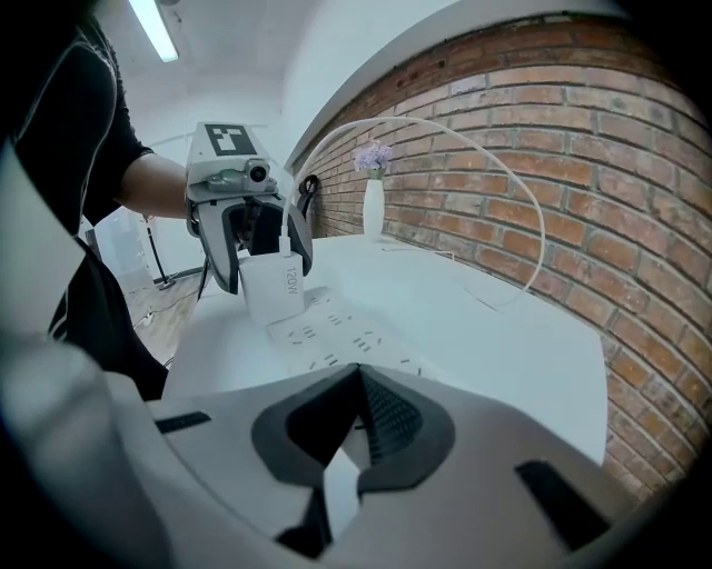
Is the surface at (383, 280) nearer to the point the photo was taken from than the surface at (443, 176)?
yep
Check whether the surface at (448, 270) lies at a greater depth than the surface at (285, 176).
nope
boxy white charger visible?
yep
